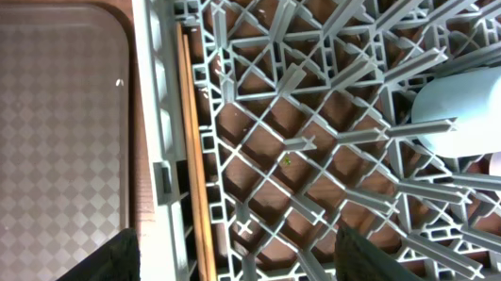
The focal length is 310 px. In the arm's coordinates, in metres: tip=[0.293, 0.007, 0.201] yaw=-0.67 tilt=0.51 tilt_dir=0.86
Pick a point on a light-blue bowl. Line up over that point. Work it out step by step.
Light-blue bowl: at (477, 114)
Spot straight below the gripper: (234, 193)
Error right in the picture ~ 0.176 m
Error up in the picture ~ 0.065 m
Picture right, in the arm's axes = (cos(yaw), sin(yaw)) = (cos(-0.67), sin(-0.67)) = (0.784, -0.621)
Picture up, in the arm's axes = (-sin(yaw), cos(yaw)) = (0.621, 0.784)
Move = error right * picture right + error up * picture up = 0.176 * (0.784, -0.621) + 0.065 * (0.621, 0.784) = (0.178, -0.058) m
Goal = tip + move = (0.293, 0.007) + (0.178, -0.058) = (0.471, -0.051) m
Length of the move = sqrt(0.178**2 + (-0.058)**2) = 0.187 m
Lined up to begin with (within 0.02 m)? 0.187 >= 0.02, so no
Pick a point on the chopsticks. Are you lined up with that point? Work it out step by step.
Chopsticks: at (194, 161)
Spot straight below the gripper: (234, 193)
Error right in the picture ~ -0.037 m
Error up in the picture ~ 0.031 m
Picture right, in the arm's axes = (cos(yaw), sin(yaw)) = (cos(-0.67), sin(-0.67)) = (0.784, -0.621)
Picture up, in the arm's axes = (-sin(yaw), cos(yaw)) = (0.621, 0.784)
Move = error right * picture right + error up * picture up = -0.037 * (0.784, -0.621) + 0.031 * (0.621, 0.784) = (-0.010, 0.047) m
Goal = tip + move = (0.293, 0.007) + (-0.010, 0.047) = (0.283, 0.054) m
Length of the move = sqrt((-0.010)**2 + 0.047**2) = 0.048 m
Lined up (within 0.02 m)? 0.048 >= 0.02, so no
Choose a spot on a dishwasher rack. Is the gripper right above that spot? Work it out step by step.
Dishwasher rack: at (157, 114)
Spot straight below the gripper: (234, 193)
Error right in the picture ~ -0.054 m
Error up in the picture ~ 0.062 m
Picture right, in the arm's axes = (cos(yaw), sin(yaw)) = (cos(-0.67), sin(-0.67)) = (0.784, -0.621)
Picture up, in the arm's axes = (-sin(yaw), cos(yaw)) = (0.621, 0.784)
Move = error right * picture right + error up * picture up = -0.054 * (0.784, -0.621) + 0.062 * (0.621, 0.784) = (-0.004, 0.082) m
Goal = tip + move = (0.293, 0.007) + (-0.004, 0.082) = (0.289, 0.089) m
Length of the move = sqrt((-0.004)**2 + 0.082**2) = 0.082 m
Lined up (within 0.02 m)? 0.082 >= 0.02, so no
